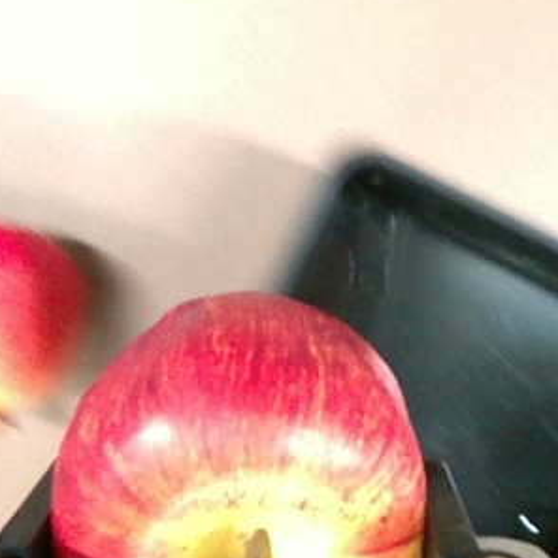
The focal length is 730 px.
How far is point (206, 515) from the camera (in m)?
0.119
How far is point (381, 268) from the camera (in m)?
0.336
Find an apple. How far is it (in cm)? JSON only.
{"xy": [240, 494], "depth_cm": 11.8}
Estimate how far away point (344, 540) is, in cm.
12.1
